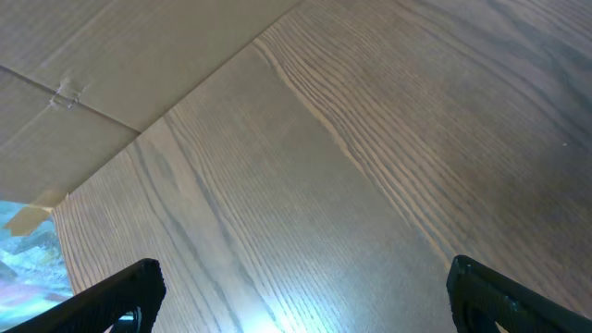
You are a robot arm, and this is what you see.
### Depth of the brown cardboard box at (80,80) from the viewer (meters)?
0.395

